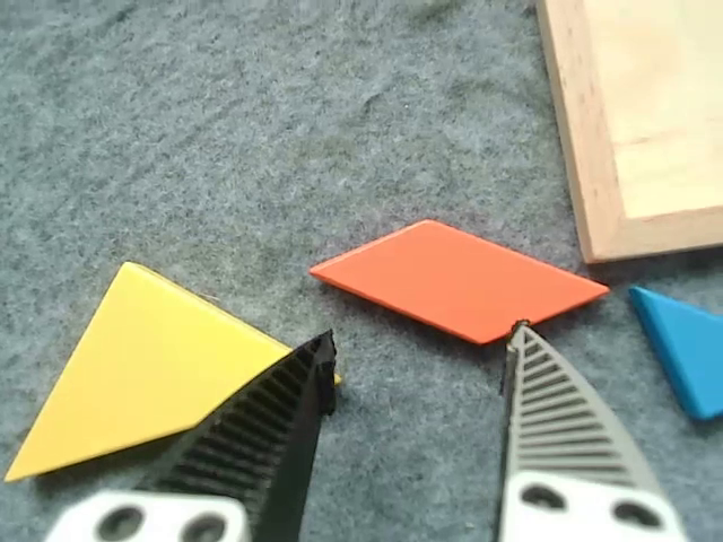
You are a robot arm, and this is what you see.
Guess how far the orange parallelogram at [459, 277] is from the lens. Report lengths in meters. ~0.128 m.
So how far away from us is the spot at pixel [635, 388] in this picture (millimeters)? ~128 mm.
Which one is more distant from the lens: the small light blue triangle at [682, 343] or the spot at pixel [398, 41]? The spot at pixel [398, 41].
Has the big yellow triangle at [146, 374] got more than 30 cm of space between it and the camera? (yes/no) No.
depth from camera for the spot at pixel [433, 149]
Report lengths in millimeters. ~141 mm.
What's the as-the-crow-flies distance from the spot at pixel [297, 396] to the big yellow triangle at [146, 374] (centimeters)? ~5.1 cm.
